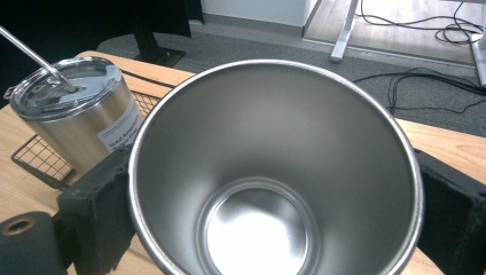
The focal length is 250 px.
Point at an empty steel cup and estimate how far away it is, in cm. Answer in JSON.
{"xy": [275, 172], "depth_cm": 11.3}
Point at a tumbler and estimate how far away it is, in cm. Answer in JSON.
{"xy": [75, 108], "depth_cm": 19.7}
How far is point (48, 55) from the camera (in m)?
1.085
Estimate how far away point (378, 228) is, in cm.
7.4
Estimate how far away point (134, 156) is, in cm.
6.9
